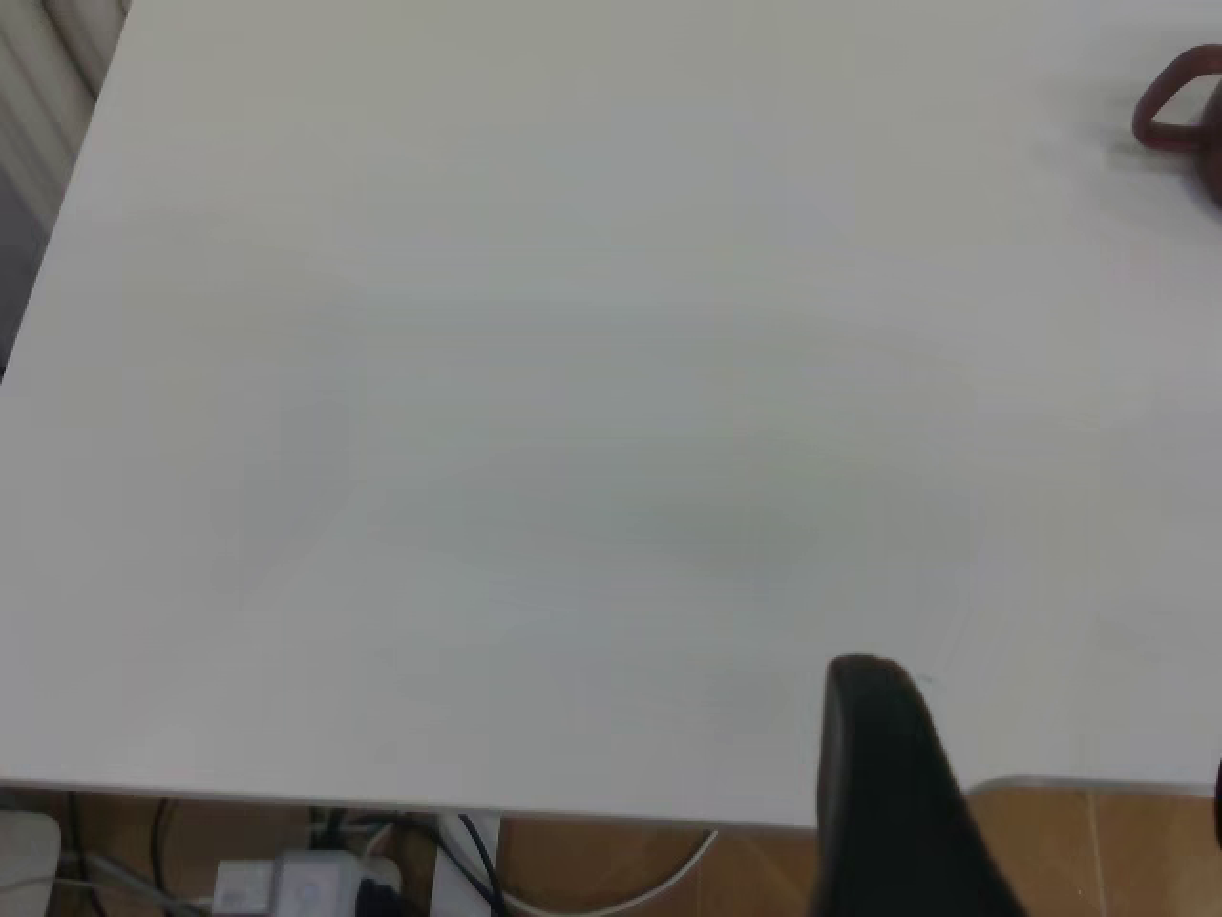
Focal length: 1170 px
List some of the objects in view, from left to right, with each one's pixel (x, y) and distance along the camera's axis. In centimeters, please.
black cable: [159, 822]; 115.6 cm
black cable: [331, 837]; 113.7 cm

